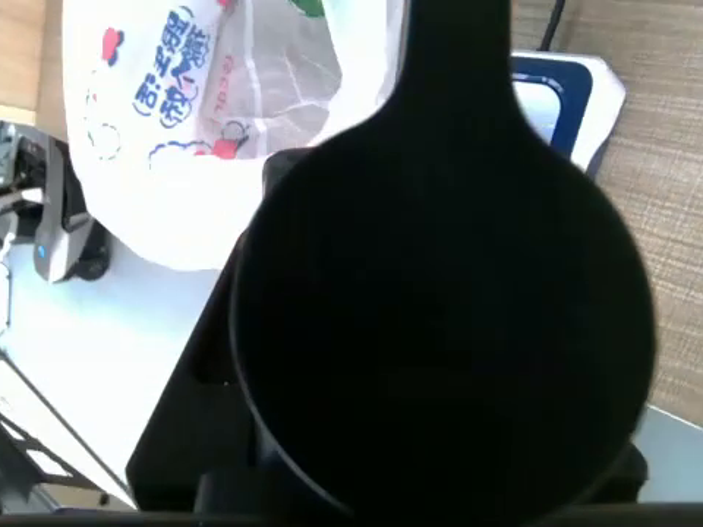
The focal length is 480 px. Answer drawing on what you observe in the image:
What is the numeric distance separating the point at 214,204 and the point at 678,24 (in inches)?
10.39

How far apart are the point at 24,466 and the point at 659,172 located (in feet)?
2.19

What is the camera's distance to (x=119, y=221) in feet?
1.02

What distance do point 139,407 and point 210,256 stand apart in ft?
5.63

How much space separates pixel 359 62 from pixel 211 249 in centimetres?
14.8

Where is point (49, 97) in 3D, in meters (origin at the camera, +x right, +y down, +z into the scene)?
(-0.439, -0.243, 0.660)

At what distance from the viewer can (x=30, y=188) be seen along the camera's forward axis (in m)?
1.54

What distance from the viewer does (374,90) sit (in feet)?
1.00

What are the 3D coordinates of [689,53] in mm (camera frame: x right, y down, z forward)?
(169, -106, 258)

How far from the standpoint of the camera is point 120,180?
0.35 metres

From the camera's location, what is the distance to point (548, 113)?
25.6cm

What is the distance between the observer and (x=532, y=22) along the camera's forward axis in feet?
0.98

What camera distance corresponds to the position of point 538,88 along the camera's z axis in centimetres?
25.8

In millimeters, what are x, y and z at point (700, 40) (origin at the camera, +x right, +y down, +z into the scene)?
(173, -111, 255)

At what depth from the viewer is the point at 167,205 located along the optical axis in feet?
0.98

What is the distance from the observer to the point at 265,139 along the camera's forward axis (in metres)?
0.42
